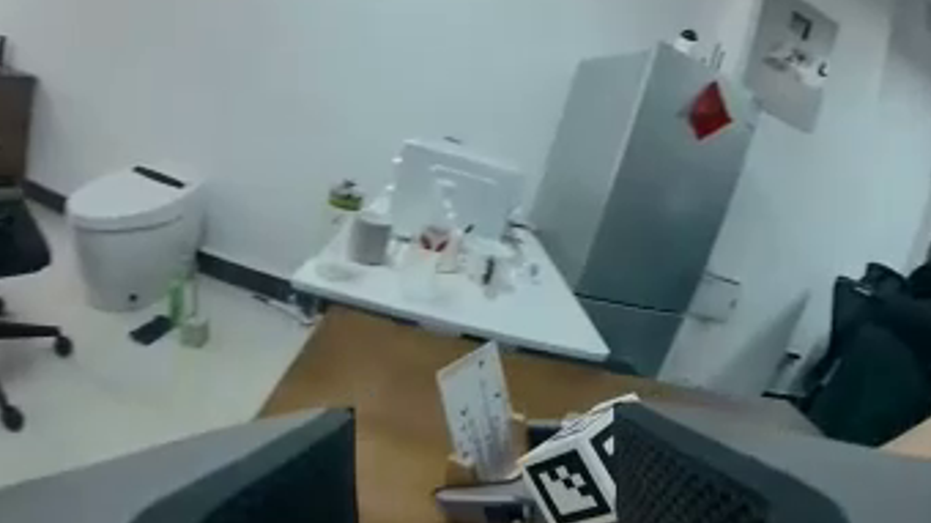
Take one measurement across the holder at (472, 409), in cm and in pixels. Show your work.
Physical size ~ 6.2 cm
Opposite edges: (446, 425), (510, 408)
Size in pixels = sqrt((510 - 446)**2 + (425 - 408)**2) = 66 px
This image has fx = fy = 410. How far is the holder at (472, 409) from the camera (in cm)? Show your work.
Distance = focal length * physical size / size in pixels = 410 * 6.2 / 66 = 38.5 cm
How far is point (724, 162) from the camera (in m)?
1.318
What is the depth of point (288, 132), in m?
1.744
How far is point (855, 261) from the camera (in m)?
1.869
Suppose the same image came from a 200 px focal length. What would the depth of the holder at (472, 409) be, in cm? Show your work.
Distance = focal length * physical size / size in pixels = 200 * 6.2 / 66 = 18.8 cm
